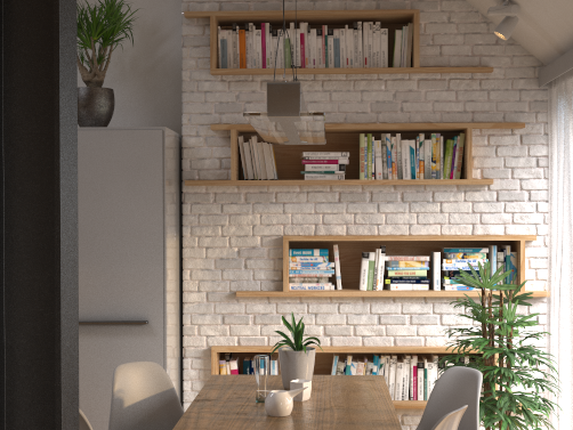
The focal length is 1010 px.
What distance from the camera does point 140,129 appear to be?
5745 millimetres

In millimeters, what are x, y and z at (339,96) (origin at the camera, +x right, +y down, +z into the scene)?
(324, -725, 6191)

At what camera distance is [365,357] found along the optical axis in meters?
6.31

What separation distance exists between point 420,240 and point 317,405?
91.7 inches

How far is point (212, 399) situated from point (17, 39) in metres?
2.40

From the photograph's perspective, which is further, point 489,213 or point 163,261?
point 489,213

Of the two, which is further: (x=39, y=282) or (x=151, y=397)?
(x=151, y=397)

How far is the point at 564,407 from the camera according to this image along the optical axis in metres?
5.56

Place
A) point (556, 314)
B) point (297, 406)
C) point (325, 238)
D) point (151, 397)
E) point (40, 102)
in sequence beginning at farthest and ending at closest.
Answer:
point (325, 238)
point (556, 314)
point (151, 397)
point (297, 406)
point (40, 102)

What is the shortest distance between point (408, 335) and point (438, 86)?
1.54m

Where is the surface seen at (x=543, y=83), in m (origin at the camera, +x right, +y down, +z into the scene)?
(1.51, -0.77, 5.94)

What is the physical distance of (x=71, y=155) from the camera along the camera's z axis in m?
1.96

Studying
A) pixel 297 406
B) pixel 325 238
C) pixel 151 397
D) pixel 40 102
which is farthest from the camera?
pixel 325 238

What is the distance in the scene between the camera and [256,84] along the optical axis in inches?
245

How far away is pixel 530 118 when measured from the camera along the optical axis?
6.14m

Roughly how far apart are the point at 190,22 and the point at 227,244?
4.55 ft

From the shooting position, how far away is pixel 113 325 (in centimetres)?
575

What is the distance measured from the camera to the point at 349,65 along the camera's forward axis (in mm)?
6236

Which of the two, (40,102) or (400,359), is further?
(400,359)

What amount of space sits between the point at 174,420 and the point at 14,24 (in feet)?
10.0

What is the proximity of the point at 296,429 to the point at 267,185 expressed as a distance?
2826 mm

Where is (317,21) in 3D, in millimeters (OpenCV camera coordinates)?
(196, -1212, 6335)

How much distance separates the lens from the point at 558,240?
224 inches
